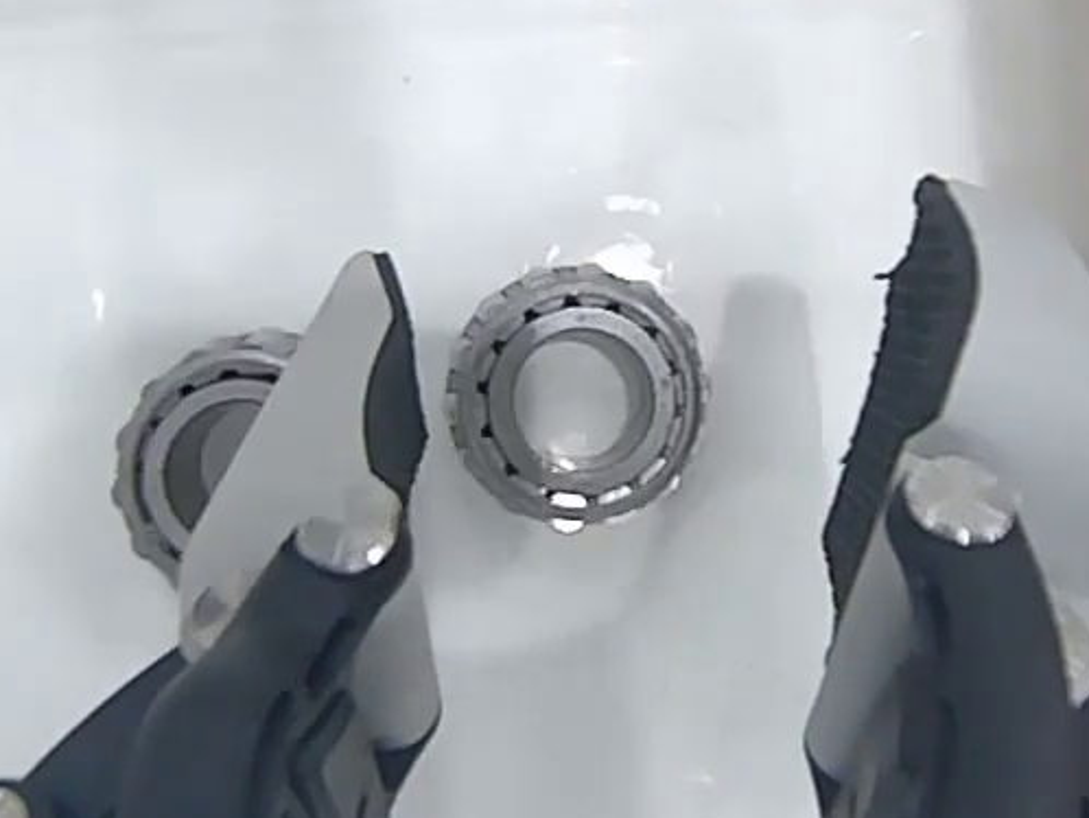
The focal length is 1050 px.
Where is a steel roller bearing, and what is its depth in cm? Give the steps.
Location: (571, 403)
Edge pixels: (451, 353), (697, 439)
Apparent size = √((697 - 451)² + (439 - 353)²) = 261 px
True size ≈ 3.6 cm
Distance from the camera = focal length · true size / apparent size = 1050 · 3.6 / 261 = 14.5 cm
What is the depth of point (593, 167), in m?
0.16
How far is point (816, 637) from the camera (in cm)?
16.0
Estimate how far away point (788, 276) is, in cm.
16.3
